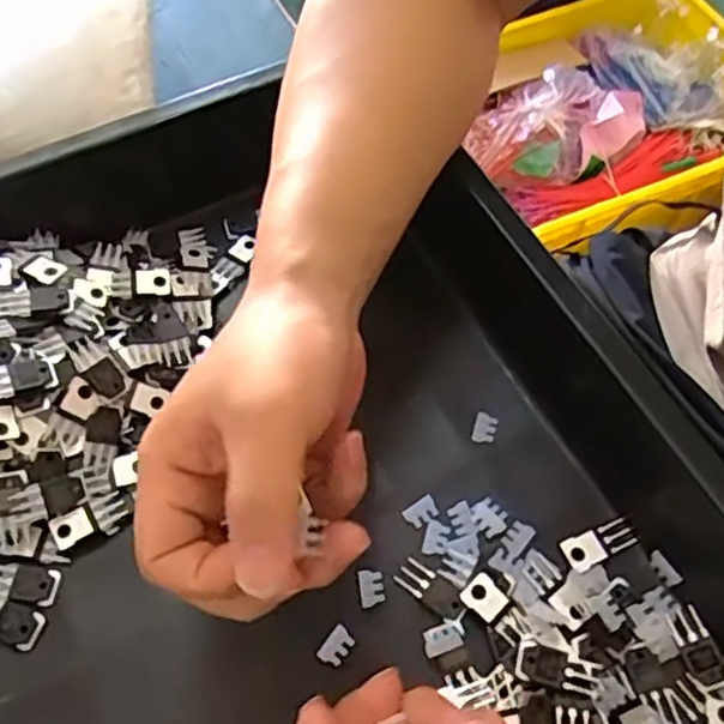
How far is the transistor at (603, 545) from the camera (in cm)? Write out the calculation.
Edges: (566, 560), (630, 525)
Actual span ~ 3.4 cm
Span in pixels = sqrt((630 - 566)**2 + (560 - 525)**2) = 73 px
Focal length ~ 770 px
Depth = focal length * actual span / span in pixels = 770 * 3.4 / 73 = 35.9 cm
